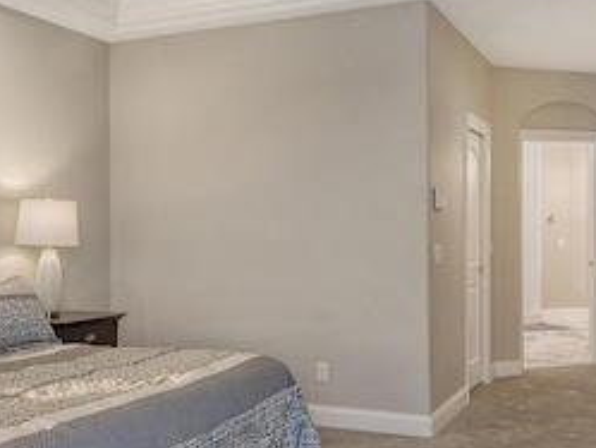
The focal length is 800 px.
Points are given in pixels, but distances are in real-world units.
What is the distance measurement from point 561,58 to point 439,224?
92.9 inches

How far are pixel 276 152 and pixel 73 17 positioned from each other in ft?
5.02

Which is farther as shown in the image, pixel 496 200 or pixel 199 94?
pixel 496 200

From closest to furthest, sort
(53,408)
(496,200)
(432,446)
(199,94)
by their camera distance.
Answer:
(53,408), (432,446), (199,94), (496,200)

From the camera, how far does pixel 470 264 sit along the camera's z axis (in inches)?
239

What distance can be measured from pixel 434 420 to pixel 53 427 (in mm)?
3014

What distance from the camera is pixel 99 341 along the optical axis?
454 cm

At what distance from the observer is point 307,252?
16.4ft

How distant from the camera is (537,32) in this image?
5.59 m

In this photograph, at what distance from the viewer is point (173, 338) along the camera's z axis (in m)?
5.35

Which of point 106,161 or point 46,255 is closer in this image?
point 46,255

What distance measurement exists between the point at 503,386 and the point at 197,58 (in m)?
3.41

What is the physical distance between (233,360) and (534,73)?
4.68 m

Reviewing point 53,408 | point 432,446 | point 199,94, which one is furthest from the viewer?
point 199,94

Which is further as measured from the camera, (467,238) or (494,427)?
(467,238)

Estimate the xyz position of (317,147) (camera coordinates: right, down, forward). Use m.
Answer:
(0.11, -0.47, 4.97)

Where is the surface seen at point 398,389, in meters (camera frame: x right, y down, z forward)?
(0.58, 0.98, 4.74)

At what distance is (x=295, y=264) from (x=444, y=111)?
4.37 ft

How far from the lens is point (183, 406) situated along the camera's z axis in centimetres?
266

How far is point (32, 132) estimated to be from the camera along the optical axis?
4.86 metres

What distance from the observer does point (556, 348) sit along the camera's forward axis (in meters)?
8.33

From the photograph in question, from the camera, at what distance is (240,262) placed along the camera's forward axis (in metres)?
5.18

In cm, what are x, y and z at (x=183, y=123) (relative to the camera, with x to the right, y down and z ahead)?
(-78, -67, 535)
